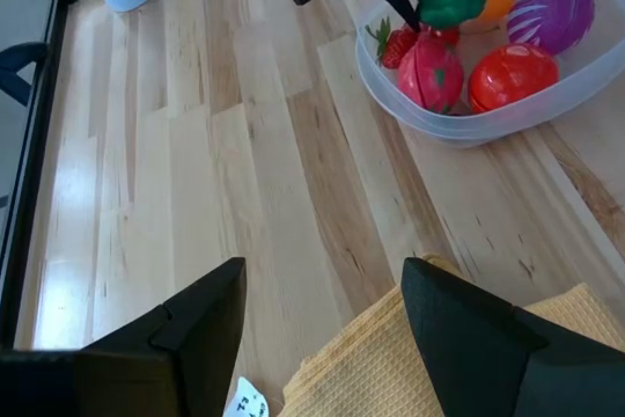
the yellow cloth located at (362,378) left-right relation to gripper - right
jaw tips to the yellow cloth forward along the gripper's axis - 72 mm
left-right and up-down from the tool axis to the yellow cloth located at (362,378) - 27 mm right / 107 mm down
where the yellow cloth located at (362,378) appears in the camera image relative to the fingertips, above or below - below
